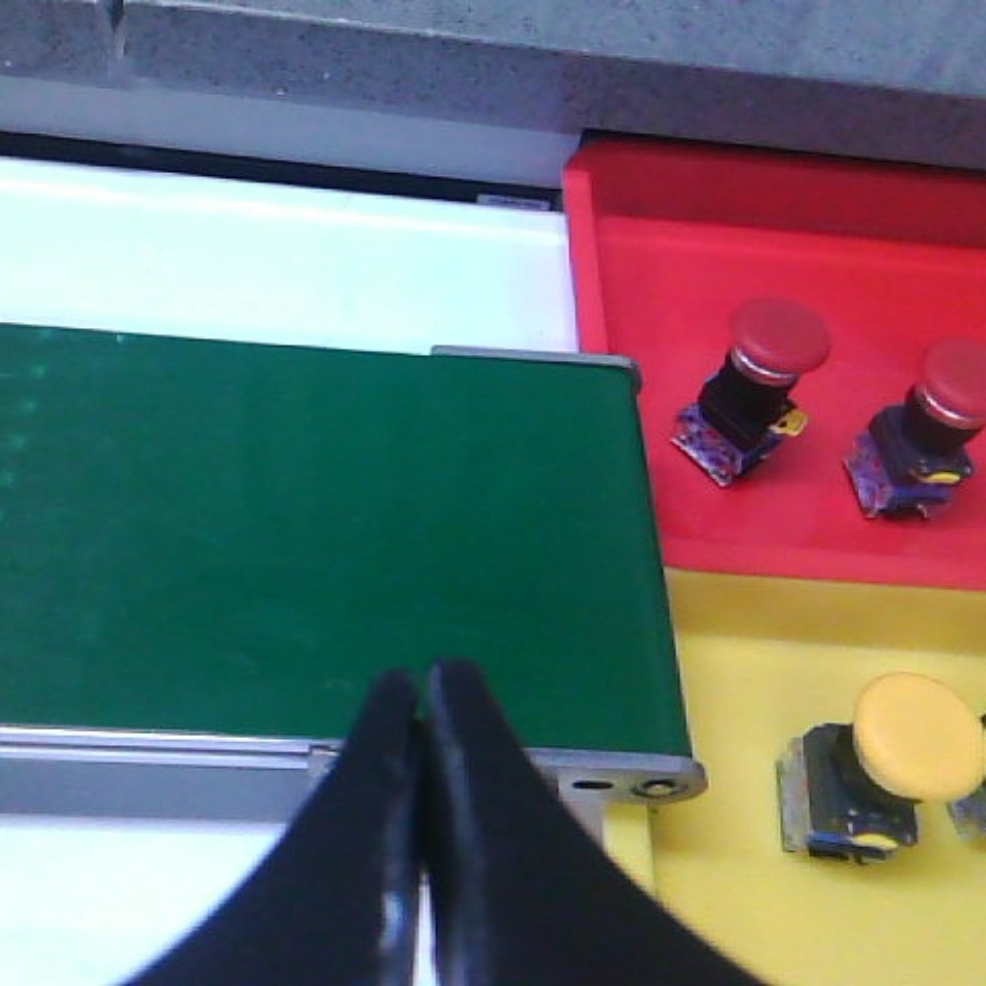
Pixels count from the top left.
**Teleop check — nudging the hand 40 cm forward, would it still be short of the yellow tray at <779, 652>? Return a boolean.**
false

**Teleop check — nudging the hand 30 cm forward, would it still be short of the yellow button at <921, 740>? Return a boolean.**
false

**How far across, left or right, is the yellow button at <921, 740> from the jaws?**
14 cm right

**Is the yellow tray at <779, 652> to your left, gripper-wise? Return a boolean.**
false

